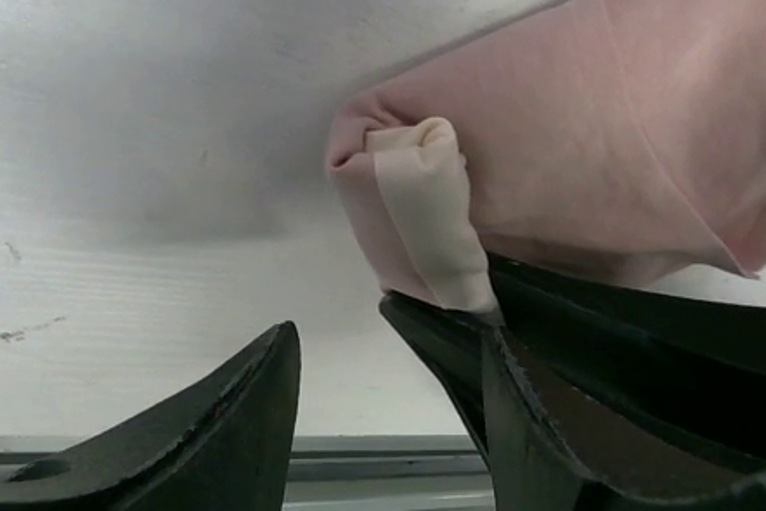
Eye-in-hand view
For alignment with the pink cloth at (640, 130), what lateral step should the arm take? 6.3 centimeters to the right
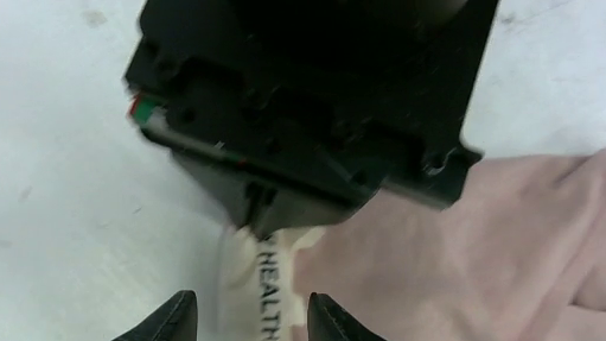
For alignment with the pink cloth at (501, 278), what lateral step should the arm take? 12.1 centimeters to the right
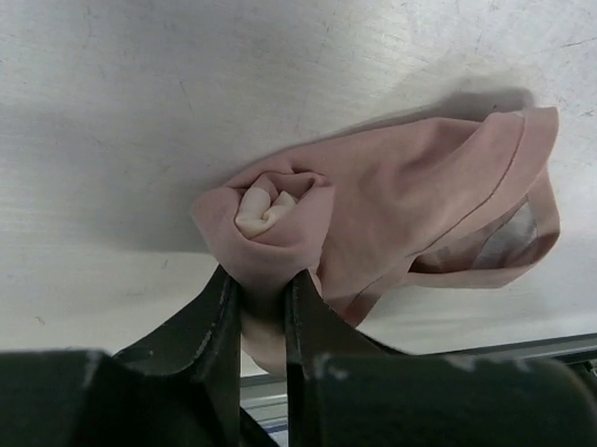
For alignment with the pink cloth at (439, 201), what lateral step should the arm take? 5.2 centimeters to the right
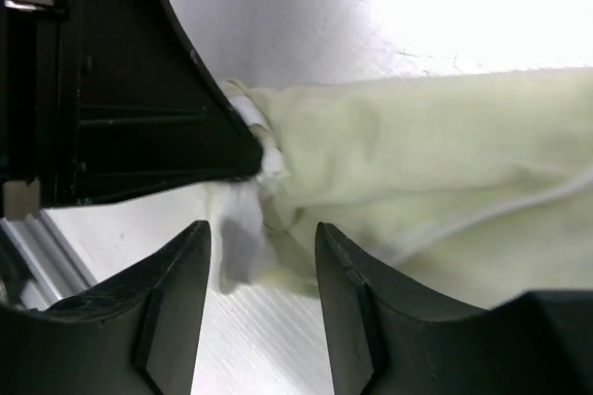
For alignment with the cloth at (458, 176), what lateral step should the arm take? 6.6 centimeters to the right
